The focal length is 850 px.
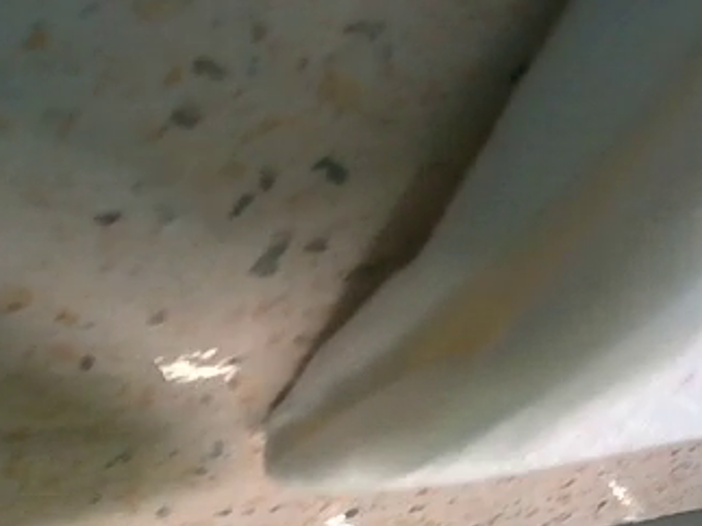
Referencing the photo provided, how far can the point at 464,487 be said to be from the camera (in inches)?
5.43

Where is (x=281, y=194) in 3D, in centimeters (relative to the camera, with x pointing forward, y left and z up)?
(7.3, 0.6, 0.6)

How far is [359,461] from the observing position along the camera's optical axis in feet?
0.32

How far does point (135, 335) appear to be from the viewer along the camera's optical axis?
7.8 cm

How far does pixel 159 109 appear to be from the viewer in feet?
0.20

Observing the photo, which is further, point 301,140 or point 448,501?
point 448,501

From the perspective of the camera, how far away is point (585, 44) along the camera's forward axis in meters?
0.07

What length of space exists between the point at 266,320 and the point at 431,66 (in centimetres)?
3.0

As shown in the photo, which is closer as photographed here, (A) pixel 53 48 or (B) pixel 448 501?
(A) pixel 53 48

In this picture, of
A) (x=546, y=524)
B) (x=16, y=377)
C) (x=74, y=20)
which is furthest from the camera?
(x=546, y=524)

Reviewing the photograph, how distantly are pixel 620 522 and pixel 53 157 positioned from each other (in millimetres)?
175

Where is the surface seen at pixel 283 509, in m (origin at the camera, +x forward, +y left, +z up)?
(0.116, 0.009, -0.034)

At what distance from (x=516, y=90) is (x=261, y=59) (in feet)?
0.08

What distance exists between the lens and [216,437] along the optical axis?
0.10 metres

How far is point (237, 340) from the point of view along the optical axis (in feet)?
0.28

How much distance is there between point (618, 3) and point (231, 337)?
4.7 cm

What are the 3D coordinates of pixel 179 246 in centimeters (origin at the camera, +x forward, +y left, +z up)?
(7.3, 1.5, 0.1)

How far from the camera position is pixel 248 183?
0.07m

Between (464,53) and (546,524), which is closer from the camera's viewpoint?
(464,53)

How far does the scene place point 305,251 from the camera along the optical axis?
0.262 ft

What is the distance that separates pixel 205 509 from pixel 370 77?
0.06m

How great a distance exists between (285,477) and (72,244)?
47 mm

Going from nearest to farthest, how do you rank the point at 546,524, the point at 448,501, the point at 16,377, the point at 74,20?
the point at 74,20, the point at 16,377, the point at 448,501, the point at 546,524
